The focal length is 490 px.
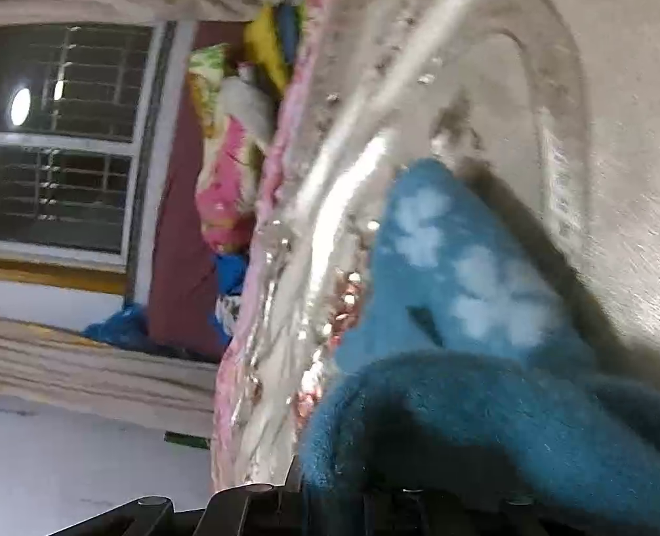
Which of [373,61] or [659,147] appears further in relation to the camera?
[373,61]

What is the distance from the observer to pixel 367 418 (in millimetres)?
105

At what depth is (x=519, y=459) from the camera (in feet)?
0.304

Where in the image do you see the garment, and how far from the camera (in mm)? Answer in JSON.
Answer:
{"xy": [464, 393], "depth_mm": 102}

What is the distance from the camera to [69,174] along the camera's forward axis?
88.35 inches

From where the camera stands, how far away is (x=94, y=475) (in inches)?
82.84

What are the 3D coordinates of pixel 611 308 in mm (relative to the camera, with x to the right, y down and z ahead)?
(90, 10, 137)

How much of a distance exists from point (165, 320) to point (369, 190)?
2118 mm

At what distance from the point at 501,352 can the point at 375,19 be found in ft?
1.469

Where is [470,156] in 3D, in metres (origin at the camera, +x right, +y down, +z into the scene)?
(0.075, -0.062, 0.254)

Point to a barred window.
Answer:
(38,144)

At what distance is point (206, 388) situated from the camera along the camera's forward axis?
2343 mm

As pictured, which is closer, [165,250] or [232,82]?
[232,82]

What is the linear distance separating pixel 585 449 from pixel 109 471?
2.578m

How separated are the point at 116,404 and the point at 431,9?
2.416m

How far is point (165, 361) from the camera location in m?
2.333

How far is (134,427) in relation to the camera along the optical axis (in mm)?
2467

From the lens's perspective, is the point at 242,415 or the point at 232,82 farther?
the point at 232,82

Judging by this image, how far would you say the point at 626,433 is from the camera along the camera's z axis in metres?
0.084
